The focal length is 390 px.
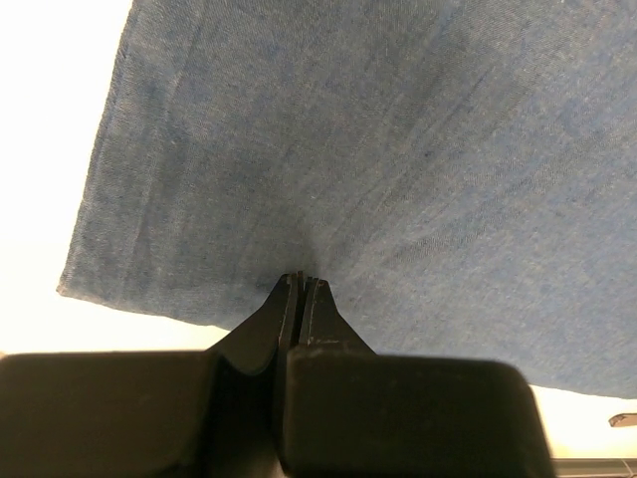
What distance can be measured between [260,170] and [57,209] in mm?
65

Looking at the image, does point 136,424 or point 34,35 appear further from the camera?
point 34,35

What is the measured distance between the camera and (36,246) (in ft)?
0.423

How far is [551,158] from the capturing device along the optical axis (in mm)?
136

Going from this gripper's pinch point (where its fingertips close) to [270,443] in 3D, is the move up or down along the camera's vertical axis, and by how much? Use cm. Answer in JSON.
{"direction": "down", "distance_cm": 1.9}

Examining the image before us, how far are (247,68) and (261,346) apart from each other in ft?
0.225

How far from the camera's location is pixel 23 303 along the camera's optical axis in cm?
14.5

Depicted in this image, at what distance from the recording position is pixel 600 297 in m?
0.191

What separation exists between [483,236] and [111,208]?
5.23 inches

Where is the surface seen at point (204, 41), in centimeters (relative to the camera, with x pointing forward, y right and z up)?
(9.4, -2.8, 4.9)

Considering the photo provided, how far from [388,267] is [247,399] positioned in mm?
110

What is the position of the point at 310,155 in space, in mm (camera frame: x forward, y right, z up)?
(117, -3, 26)

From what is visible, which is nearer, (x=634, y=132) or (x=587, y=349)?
(x=634, y=132)

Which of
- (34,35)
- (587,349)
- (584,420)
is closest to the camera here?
(34,35)

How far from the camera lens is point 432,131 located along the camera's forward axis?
0.119 meters

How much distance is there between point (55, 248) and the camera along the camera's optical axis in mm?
131

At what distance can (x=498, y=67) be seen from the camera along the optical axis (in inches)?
4.35

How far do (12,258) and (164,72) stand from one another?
8.7 cm

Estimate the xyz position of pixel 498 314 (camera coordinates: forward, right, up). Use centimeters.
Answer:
(18.7, 8.6, -3.4)

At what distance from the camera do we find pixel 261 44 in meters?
0.096

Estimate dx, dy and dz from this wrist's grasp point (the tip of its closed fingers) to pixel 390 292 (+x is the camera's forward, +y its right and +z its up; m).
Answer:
(0.015, 0.036, -0.004)

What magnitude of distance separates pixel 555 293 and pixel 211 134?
0.559 ft

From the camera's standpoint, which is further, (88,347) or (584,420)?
(584,420)

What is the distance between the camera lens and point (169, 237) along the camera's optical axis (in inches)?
4.95

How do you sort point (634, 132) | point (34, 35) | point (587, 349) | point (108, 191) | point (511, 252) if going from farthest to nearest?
point (587, 349) > point (511, 252) > point (634, 132) > point (108, 191) > point (34, 35)

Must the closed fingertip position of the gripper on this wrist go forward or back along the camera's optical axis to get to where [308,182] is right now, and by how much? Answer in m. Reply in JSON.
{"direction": "back", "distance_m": 0.027}

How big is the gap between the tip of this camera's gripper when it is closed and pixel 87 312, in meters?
0.086
